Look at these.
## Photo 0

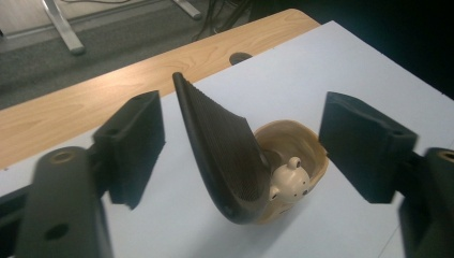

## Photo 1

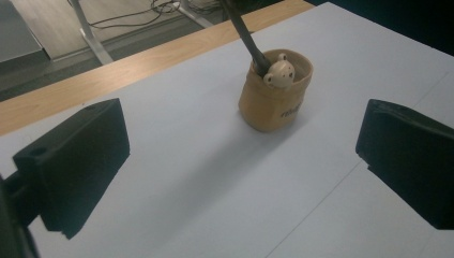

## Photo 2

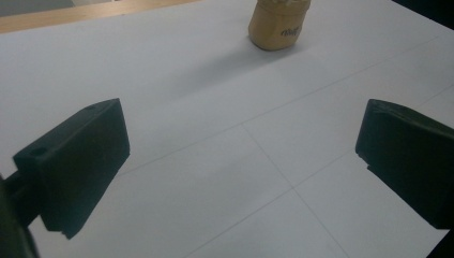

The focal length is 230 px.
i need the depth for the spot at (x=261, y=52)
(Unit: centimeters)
approx. 37.2 cm
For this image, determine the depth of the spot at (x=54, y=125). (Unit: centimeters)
approx. 24.5 cm
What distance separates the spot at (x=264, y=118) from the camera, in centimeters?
approx. 28.7 cm
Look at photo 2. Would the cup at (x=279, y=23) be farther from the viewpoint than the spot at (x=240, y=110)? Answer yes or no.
yes
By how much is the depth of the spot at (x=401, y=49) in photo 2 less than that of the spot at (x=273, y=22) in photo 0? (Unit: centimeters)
7.4 cm
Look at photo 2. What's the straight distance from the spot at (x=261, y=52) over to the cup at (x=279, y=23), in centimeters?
approx. 5.0 cm
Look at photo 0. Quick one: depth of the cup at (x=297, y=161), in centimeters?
approx. 16.2 cm
